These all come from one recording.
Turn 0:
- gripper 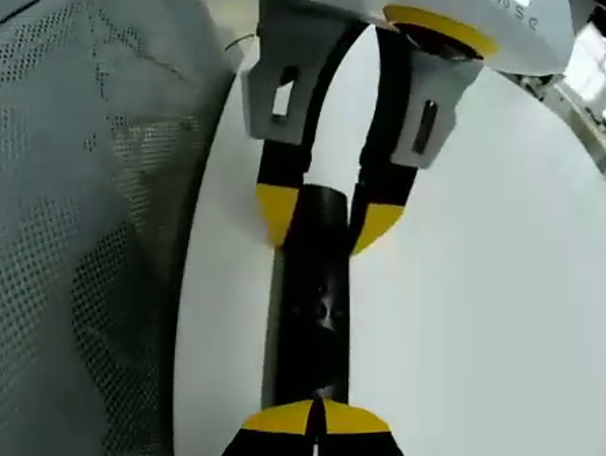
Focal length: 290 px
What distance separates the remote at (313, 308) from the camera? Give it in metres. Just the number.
0.147
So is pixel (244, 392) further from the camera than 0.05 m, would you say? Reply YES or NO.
YES
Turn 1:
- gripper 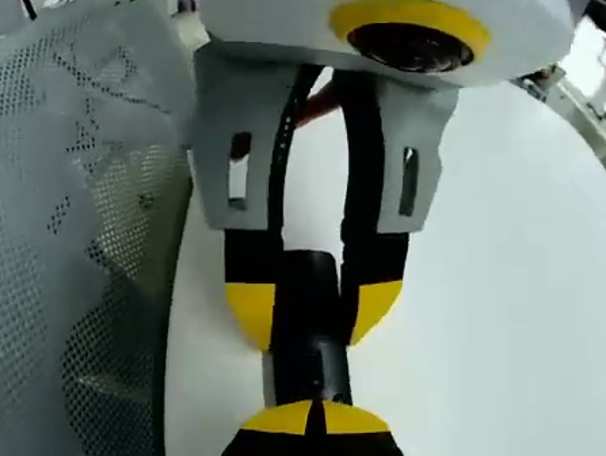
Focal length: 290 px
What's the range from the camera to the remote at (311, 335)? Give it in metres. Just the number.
0.145
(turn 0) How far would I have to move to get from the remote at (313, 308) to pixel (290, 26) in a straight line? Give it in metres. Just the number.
0.133
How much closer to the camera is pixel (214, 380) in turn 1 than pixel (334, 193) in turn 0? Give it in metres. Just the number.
0.068
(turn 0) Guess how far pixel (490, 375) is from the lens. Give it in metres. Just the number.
0.153
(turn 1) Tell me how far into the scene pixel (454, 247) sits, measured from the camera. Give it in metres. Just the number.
0.205
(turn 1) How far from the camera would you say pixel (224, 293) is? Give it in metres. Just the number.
0.158
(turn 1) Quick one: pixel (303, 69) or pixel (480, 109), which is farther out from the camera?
pixel (480, 109)
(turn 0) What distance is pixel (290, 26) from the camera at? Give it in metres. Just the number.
0.089
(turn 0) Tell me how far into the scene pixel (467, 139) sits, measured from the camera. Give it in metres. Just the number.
0.309
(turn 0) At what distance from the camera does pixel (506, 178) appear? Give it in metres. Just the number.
0.288
